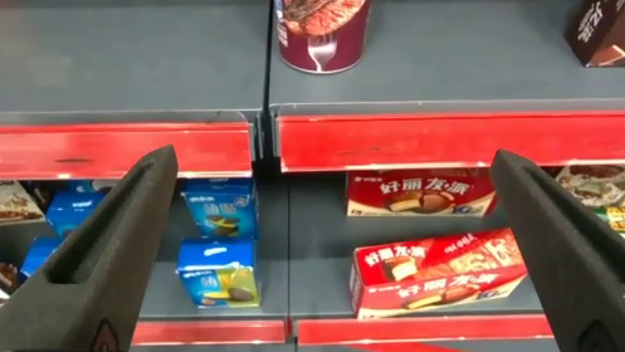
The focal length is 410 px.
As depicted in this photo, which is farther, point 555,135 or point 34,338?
point 555,135

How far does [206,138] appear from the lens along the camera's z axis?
0.277 m

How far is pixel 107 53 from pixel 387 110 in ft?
0.730

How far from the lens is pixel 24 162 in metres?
0.283

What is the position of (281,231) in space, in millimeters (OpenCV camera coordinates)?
(-52, 91, 668)

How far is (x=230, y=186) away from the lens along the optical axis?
1.853ft

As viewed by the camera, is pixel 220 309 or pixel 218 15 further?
pixel 220 309

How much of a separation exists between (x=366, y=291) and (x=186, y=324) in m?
0.266

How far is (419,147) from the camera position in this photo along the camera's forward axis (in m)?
0.283

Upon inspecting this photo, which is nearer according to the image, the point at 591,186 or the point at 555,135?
the point at 555,135

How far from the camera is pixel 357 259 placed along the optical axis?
1.722 ft

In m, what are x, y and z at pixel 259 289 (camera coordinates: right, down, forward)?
(-0.076, 0.161, 0.582)

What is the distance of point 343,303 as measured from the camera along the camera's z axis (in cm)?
59.7

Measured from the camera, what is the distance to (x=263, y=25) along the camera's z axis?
13.35 inches

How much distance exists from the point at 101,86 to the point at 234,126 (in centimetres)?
10.9

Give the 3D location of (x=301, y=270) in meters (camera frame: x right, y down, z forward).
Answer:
(-0.018, 0.145, 0.628)

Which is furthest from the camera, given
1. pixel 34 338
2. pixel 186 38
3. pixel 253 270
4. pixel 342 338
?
pixel 342 338

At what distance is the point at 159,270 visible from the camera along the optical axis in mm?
627

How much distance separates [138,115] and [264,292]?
1.305 ft

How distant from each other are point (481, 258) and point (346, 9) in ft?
1.259

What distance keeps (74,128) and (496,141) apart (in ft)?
0.943

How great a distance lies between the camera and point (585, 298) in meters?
0.082

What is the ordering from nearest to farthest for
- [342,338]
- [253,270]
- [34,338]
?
1. [34,338]
2. [253,270]
3. [342,338]
